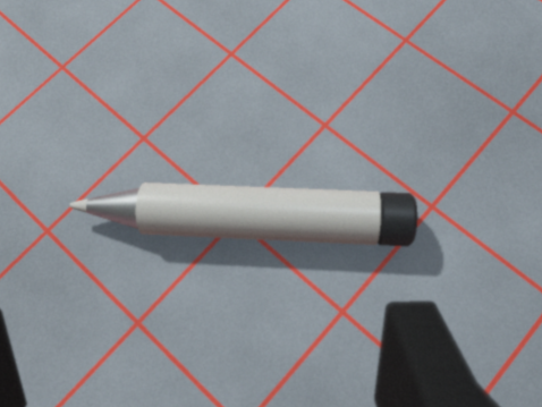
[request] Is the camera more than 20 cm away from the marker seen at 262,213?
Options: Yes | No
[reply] No
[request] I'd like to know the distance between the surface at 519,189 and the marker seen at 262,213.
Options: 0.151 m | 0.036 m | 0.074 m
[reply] 0.074 m
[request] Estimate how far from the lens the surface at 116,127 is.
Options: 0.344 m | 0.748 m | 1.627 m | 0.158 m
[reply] 0.158 m
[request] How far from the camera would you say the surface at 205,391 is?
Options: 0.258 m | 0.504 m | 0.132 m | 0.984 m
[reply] 0.132 m
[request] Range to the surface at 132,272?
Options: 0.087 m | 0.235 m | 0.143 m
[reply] 0.143 m
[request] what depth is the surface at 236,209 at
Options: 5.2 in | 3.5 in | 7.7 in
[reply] 5.2 in
